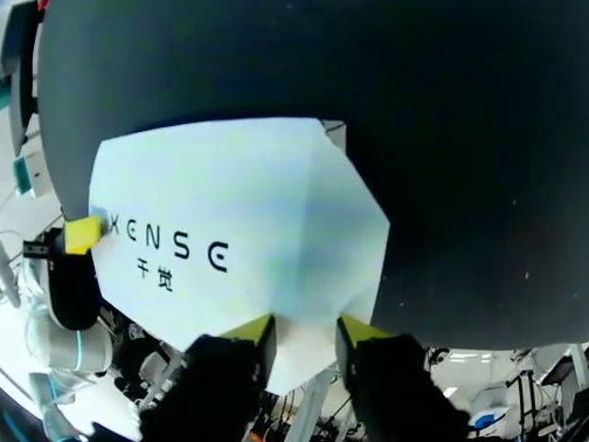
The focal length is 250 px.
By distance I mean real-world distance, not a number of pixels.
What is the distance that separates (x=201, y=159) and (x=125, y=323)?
2.866m

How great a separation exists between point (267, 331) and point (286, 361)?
0.036 metres

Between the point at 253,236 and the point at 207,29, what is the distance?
14.1cm

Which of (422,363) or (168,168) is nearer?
(422,363)

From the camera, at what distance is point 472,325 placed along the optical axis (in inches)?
5.94

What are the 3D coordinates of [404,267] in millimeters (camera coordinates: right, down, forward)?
(74, 31, 151)

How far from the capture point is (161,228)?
134 mm

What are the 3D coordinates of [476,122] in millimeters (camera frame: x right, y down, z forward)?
(94, -52, 94)

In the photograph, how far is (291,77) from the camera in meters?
0.121

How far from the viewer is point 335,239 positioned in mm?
103

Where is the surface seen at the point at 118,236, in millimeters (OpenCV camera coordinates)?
(-140, 12, 158)

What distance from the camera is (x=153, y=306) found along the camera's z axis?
5.90 inches

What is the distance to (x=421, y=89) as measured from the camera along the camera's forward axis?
99 millimetres

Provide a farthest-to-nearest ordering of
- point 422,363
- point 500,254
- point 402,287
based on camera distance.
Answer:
1. point 402,287
2. point 500,254
3. point 422,363

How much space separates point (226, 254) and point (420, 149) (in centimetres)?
11.4

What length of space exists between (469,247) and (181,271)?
0.582ft

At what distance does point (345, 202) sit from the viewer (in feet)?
0.331

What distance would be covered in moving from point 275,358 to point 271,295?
0.037 metres

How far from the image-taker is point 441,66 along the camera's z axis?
88 millimetres

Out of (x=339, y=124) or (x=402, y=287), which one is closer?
(x=339, y=124)

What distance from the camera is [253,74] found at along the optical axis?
0.416 feet

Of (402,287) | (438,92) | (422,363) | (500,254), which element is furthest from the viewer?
(402,287)

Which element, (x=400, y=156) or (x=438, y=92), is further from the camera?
(x=400, y=156)
